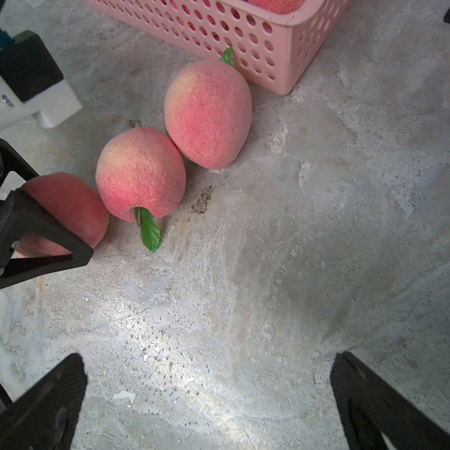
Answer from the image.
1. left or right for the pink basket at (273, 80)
right
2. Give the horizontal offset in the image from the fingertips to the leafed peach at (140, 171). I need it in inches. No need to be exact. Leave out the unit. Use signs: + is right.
-2
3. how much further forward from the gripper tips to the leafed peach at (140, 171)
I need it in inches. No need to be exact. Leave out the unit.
5
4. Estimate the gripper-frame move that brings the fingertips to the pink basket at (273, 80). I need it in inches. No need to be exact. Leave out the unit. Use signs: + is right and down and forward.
[2, -4, 8]
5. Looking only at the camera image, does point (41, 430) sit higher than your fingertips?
no
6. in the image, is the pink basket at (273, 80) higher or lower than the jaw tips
higher
